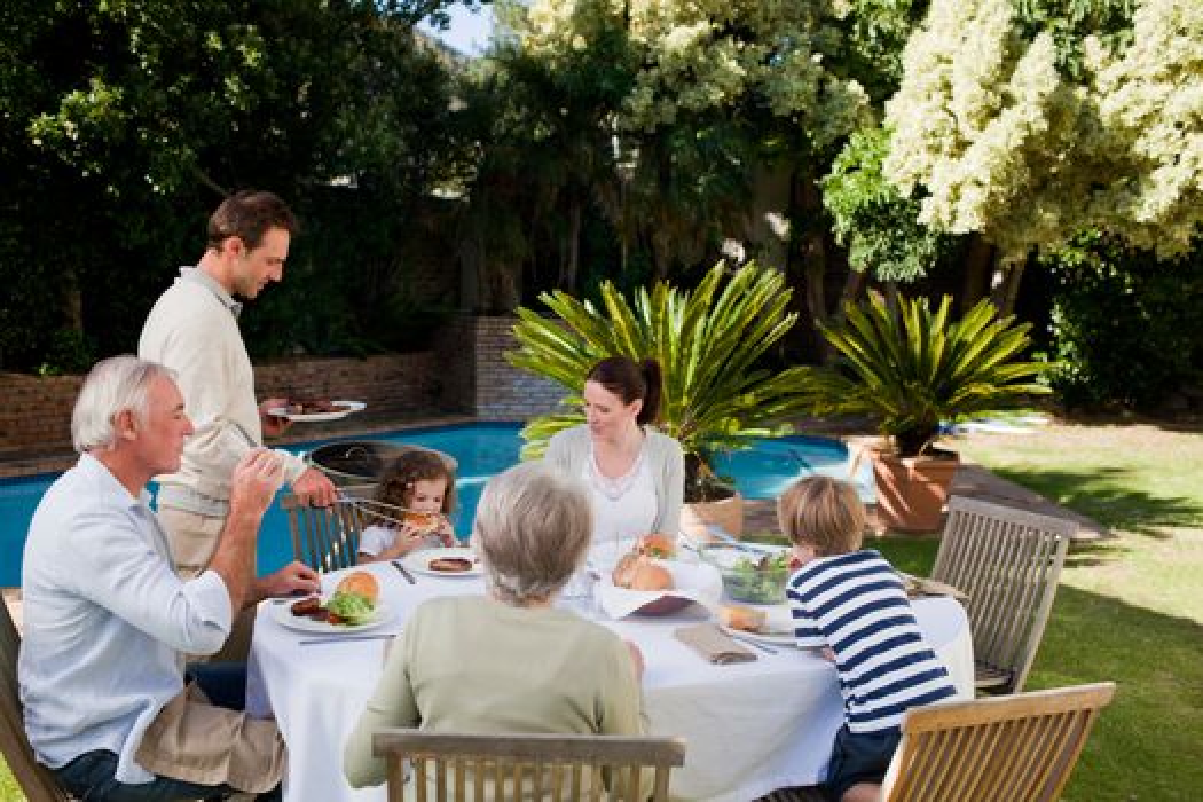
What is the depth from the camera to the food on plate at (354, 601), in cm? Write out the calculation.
Edges: (354, 570), (354, 625)
Physical size across the view ≈ 13.6 cm
Apparent size = 625 − 570 = 55 px
Focal length ≈ 1080 px
Depth = focal length × physical size / apparent size = 1080 × 13.6 / 55 = 267.1 cm
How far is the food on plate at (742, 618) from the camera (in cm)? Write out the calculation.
Edges: (718, 613), (766, 622)
Physical size across the view ≈ 12.2 cm
Apparent size = √((766 − 718)² + (622 − 613)²) = 49 px
Depth = focal length × physical size / apparent size = 1080 × 12.2 / 49 = 268.9 cm
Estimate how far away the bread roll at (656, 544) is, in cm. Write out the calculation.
Edges: (637, 543), (675, 547)
Physical size across the view ≈ 12.0 cm
Apparent size = √((675 − 637)² + (547 − 543)²) = 38 px
Depth = focal length × physical size / apparent size = 1080 × 12.0 / 38 = 341.1 cm
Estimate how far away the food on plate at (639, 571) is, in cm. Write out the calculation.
Edges: (612, 574), (673, 581)
Physical size across the view ≈ 16.9 cm
Apparent size = √((673 − 612)² + (581 − 574)²) = 61 px
Depth = focal length × physical size / apparent size = 1080 × 16.9 / 61 = 299.2 cm
